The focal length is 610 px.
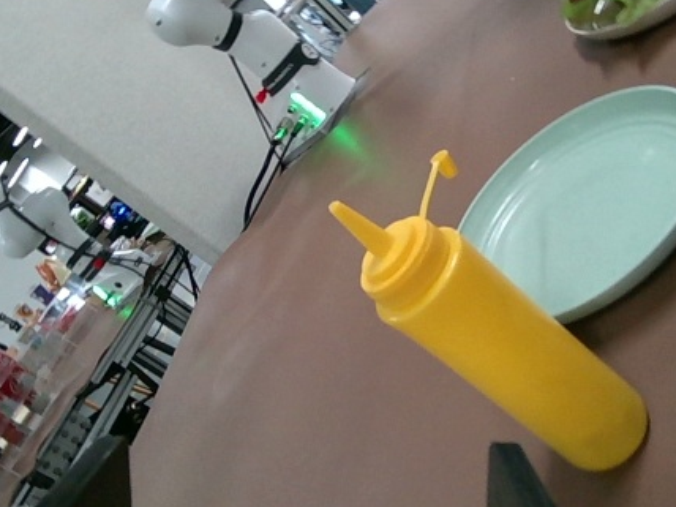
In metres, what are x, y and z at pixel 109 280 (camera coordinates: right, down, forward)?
(-0.670, 0.078, 1.815)

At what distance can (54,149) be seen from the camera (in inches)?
45.93

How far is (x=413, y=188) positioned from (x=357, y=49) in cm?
91.4

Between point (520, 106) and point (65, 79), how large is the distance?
0.976m

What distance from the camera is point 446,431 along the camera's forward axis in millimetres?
387

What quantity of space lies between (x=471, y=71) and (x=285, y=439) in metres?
0.503

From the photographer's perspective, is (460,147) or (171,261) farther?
(171,261)

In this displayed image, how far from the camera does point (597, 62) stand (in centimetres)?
52.9

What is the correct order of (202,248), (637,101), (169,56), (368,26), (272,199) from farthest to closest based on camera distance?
1. (368,26)
2. (169,56)
3. (202,248)
4. (272,199)
5. (637,101)

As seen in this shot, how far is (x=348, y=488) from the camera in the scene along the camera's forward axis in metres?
0.429

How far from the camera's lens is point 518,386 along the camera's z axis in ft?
0.826

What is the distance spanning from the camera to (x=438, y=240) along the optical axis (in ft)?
0.781

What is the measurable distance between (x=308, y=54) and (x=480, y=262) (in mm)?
1011

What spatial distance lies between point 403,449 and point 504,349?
190 millimetres

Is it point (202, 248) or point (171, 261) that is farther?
point (171, 261)

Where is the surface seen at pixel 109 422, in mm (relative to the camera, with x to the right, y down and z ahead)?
(-569, 421, 1550)

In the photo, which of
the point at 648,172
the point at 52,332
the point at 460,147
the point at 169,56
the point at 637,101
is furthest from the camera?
the point at 52,332

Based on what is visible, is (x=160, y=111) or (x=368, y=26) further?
(x=368, y=26)

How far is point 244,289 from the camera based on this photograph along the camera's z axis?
91.7 cm

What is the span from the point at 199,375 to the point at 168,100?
0.784 m

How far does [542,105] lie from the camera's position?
0.563 metres

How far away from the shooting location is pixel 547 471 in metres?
0.308

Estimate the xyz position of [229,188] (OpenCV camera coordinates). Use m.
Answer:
(-0.244, -0.146, 1.383)
